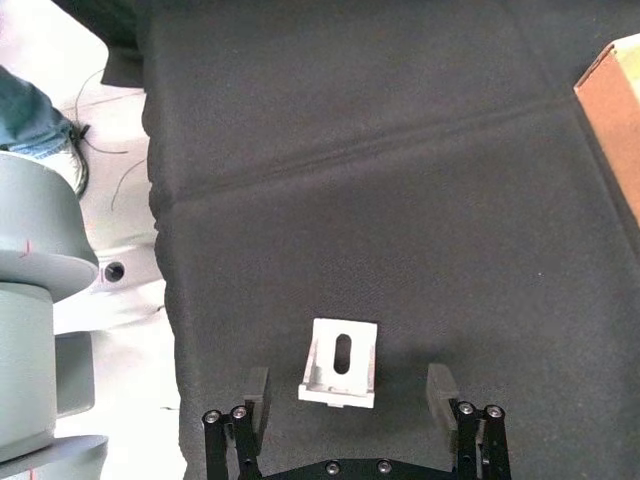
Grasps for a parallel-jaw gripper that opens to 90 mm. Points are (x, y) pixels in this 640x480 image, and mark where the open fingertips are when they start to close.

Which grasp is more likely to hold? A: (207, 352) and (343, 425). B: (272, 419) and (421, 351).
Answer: B

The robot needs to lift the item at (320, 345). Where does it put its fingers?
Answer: [[289, 351], [395, 364]]

